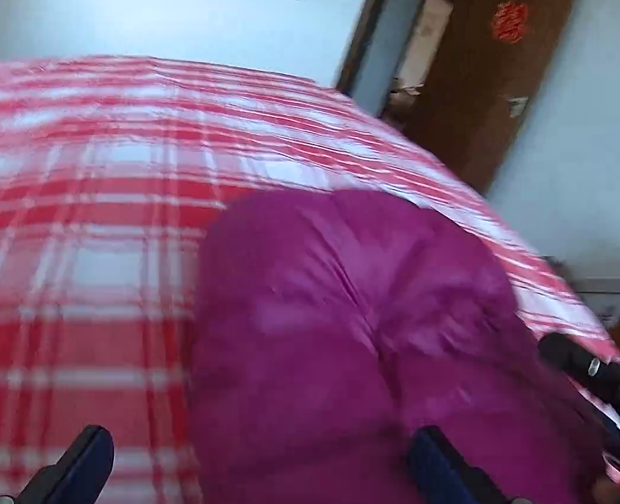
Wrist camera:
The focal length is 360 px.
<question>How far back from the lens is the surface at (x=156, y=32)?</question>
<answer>62 in</answer>
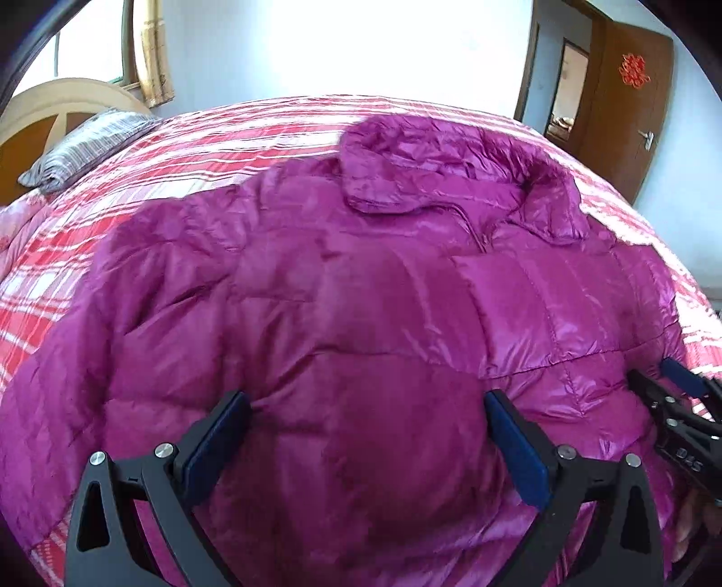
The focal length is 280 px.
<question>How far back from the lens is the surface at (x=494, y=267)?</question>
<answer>6 in</answer>
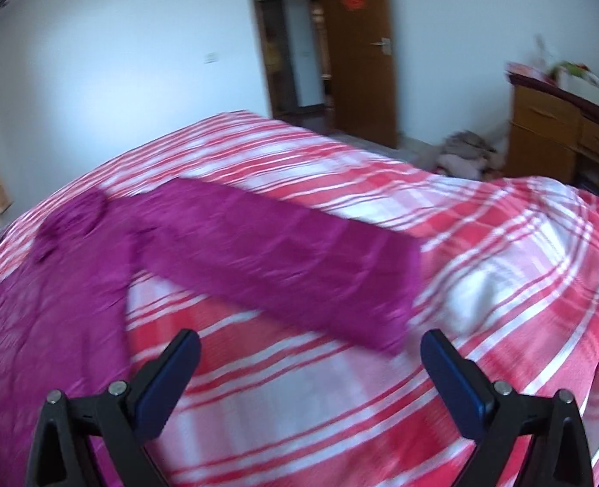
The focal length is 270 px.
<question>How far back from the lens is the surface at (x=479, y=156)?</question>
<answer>46 in</answer>
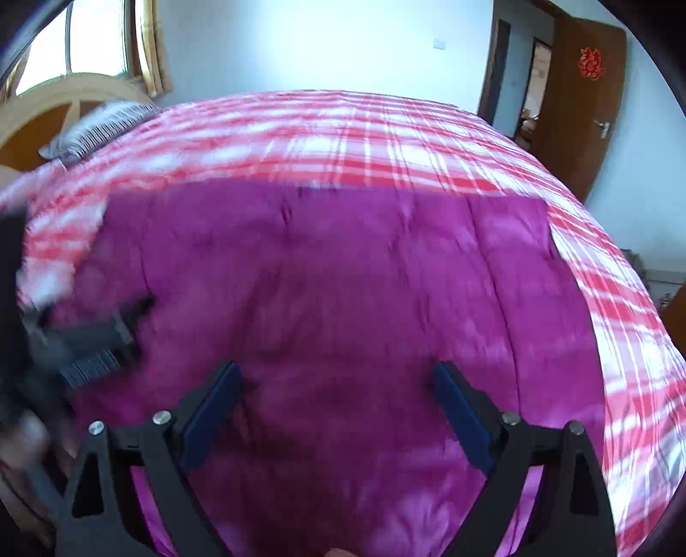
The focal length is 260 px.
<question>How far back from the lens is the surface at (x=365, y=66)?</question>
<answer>55 in</answer>
